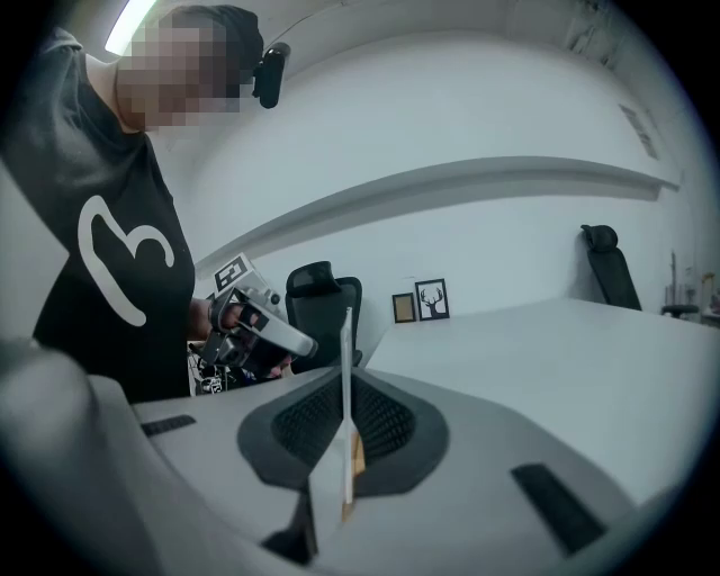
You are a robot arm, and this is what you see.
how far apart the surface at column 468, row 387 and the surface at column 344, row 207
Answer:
95.5 cm
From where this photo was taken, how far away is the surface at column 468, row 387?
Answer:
26.9 cm
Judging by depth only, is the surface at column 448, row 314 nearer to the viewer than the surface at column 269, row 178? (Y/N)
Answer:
Y
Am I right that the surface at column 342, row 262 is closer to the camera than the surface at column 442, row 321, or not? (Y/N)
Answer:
N
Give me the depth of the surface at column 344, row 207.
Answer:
91.2 cm
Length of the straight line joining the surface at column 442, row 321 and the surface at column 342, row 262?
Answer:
60.1 cm
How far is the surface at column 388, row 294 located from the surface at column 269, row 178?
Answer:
105.3 cm
